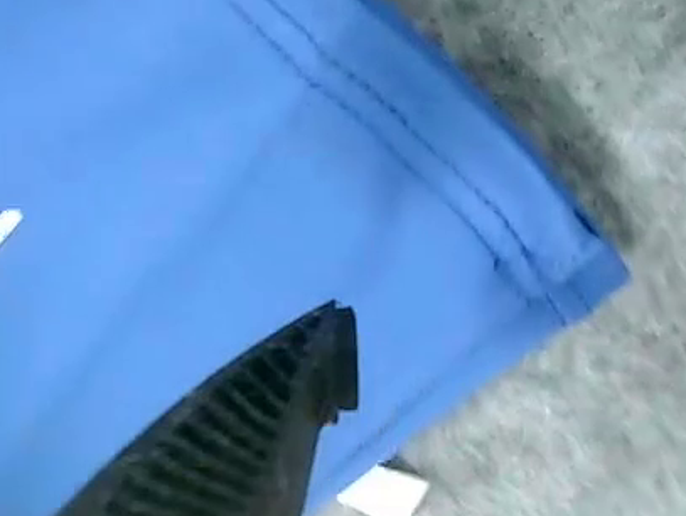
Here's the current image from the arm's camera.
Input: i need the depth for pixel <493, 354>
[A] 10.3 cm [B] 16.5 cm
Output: [B] 16.5 cm
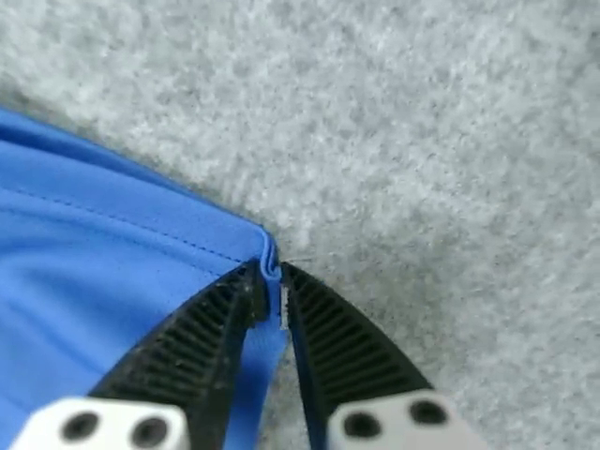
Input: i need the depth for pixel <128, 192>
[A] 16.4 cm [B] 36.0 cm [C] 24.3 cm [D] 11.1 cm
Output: [D] 11.1 cm
